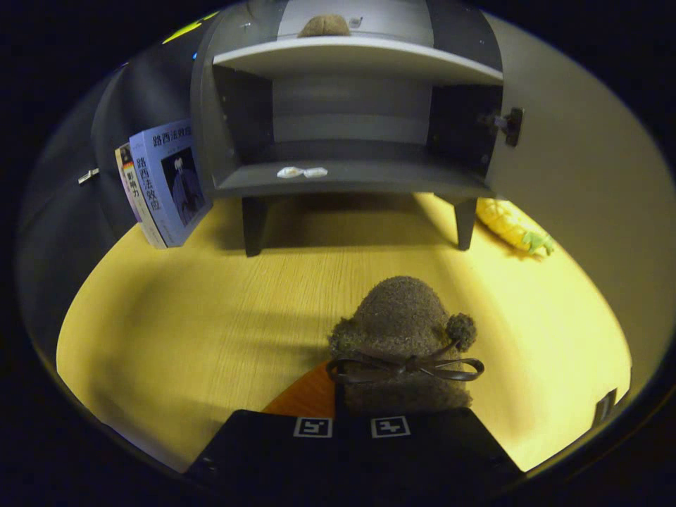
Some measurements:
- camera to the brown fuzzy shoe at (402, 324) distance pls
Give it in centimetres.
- approx. 12.8 cm
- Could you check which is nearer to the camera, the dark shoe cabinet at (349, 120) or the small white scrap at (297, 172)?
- the small white scrap
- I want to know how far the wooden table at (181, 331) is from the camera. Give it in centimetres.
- approx. 22.3 cm
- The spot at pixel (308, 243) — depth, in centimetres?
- approx. 33.9 cm
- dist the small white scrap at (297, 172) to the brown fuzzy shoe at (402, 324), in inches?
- approx. 9.1 in
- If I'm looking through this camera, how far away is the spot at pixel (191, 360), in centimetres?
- approx. 19.3 cm
